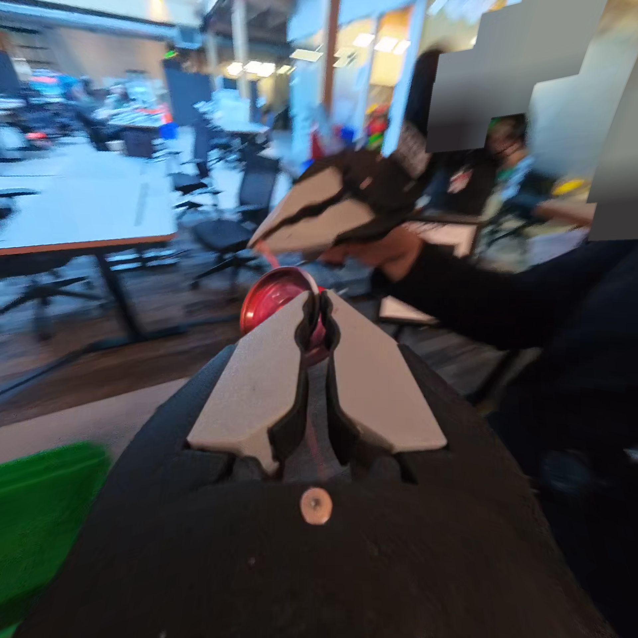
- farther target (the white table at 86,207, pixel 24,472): white table at 86,207
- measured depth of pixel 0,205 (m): 1.44
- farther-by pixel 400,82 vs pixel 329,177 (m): 3.72
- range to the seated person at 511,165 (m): 1.67
